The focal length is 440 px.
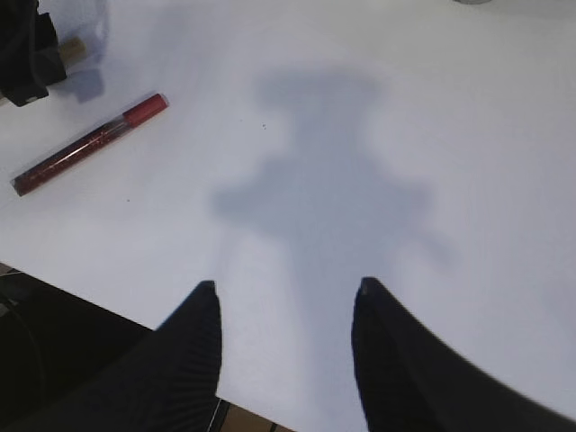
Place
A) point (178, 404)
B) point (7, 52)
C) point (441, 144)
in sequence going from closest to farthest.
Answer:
point (178, 404) → point (7, 52) → point (441, 144)

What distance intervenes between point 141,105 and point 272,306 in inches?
7.29

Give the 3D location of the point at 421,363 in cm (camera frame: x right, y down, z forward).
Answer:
(2.3, 2.9, 7.8)

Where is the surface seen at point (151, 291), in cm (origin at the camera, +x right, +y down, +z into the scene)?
(-10.4, 6.9, 33.4)

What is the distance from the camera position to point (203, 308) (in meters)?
0.099

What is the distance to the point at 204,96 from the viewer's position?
35.8 cm

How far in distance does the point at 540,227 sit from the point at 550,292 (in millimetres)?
51

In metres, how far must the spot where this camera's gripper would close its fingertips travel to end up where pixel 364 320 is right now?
0.025

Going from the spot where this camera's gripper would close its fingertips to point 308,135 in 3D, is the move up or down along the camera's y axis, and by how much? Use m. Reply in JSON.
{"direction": "up", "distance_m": 0.077}

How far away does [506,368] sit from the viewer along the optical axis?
0.337 metres

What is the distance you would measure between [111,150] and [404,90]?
241 millimetres

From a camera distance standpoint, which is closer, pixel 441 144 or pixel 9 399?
pixel 441 144

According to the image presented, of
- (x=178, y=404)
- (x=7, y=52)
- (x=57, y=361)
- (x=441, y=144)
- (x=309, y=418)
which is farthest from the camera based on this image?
(x=57, y=361)

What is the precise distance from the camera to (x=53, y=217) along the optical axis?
339 mm

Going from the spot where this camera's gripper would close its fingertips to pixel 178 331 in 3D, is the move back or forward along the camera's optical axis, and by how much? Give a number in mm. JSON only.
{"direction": "back", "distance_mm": 32}

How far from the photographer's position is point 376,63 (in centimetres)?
36.9

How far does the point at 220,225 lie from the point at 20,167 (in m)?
0.160

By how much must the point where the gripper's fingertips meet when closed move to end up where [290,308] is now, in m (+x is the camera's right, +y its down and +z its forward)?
(0.001, 0.057, 0.215)

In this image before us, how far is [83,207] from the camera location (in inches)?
13.44

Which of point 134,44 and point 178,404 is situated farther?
point 134,44

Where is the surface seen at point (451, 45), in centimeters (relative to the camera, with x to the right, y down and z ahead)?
(13.6, -13.0, 37.4)

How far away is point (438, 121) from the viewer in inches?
14.32

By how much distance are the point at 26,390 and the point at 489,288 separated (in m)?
0.503

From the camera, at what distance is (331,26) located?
1.218ft

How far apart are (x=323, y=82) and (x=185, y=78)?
11.2 cm

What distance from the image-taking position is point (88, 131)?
349 mm

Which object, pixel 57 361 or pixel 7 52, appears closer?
pixel 7 52
